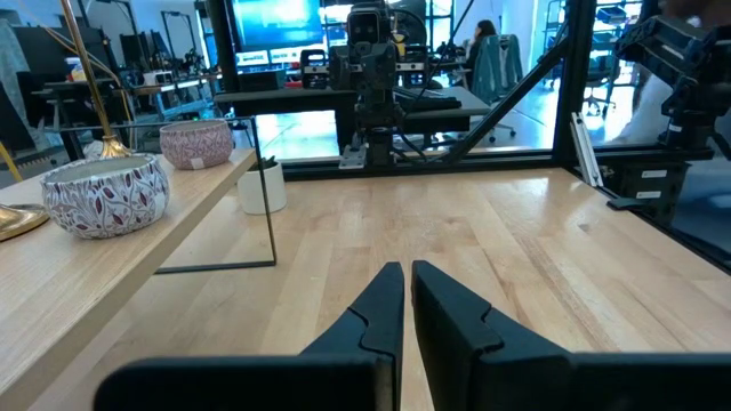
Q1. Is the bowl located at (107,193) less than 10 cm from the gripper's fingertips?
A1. Nope

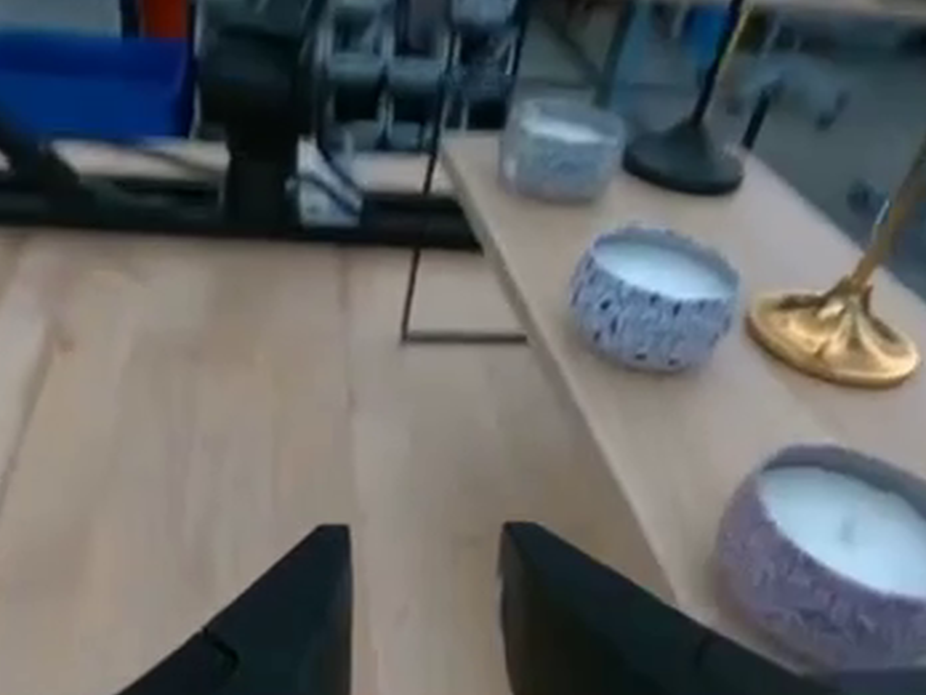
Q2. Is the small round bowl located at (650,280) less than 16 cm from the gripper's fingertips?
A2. Nope

